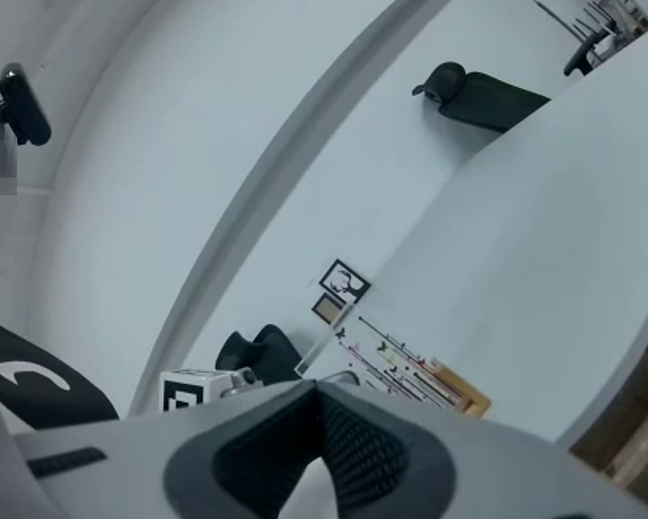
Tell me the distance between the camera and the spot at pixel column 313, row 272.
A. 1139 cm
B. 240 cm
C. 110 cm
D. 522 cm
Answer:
C.
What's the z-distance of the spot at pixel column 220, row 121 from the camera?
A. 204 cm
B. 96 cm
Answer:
B.
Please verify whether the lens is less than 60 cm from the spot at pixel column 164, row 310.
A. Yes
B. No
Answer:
B.
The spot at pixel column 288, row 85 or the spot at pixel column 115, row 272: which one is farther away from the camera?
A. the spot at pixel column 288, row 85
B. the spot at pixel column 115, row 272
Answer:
B.
